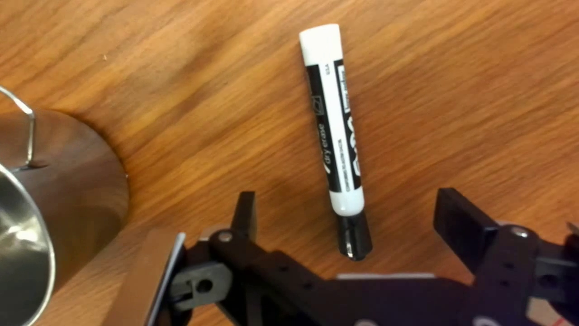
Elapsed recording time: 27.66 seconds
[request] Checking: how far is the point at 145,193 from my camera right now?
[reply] 19.7 cm
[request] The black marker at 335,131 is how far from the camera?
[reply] 16.9 cm
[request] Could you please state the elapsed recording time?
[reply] The elapsed recording time is 27.66 seconds.
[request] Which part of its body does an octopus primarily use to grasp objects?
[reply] Its sucker-covered arms.
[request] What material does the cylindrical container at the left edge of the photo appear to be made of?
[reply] The container appears to be made of metal.
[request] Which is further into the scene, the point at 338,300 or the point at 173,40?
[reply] the point at 173,40
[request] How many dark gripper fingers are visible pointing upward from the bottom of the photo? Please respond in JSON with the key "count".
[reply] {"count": 2}
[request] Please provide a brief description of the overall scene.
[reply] A dry erase marker with a white and black barrel lies on a brown surface with visible wood grain. A rounded container is partly visible at the left, and parts of a dark gripper extend into view along the bottom.
